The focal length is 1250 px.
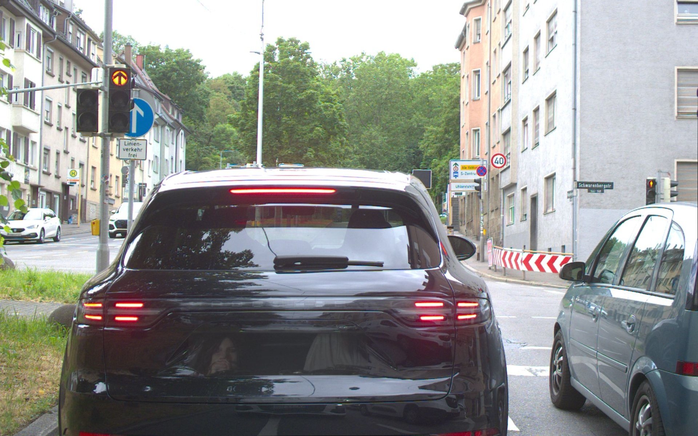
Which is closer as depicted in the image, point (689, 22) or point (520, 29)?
point (689, 22)

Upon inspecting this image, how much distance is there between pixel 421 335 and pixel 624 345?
2.97 m

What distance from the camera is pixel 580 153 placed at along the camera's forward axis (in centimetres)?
3798

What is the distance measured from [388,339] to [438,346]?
226 mm

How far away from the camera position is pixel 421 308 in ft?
16.8

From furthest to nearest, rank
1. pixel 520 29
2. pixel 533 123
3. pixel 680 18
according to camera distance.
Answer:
pixel 520 29 > pixel 533 123 > pixel 680 18

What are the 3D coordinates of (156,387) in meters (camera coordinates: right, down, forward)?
(-0.76, 0.70, 5.01)

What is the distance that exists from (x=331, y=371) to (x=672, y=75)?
108 ft

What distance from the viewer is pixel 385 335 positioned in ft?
15.9

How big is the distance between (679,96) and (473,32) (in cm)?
3721

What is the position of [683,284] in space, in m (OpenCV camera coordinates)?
(1.81, 0.38, 6.72)

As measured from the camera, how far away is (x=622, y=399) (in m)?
7.38

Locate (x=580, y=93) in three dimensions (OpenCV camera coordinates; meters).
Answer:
(7.16, -3.64, 38.09)

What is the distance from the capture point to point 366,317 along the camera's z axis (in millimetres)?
4911

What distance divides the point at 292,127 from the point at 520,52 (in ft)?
44.9

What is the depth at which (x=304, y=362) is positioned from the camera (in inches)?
193

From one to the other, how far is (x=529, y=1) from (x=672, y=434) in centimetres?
4545

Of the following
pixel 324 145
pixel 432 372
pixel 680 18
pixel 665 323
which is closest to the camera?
pixel 432 372

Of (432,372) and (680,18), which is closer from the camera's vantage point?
(432,372)

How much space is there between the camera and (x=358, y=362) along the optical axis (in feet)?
15.9

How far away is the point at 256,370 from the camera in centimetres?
490

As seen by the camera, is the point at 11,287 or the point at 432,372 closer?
the point at 432,372

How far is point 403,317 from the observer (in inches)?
194
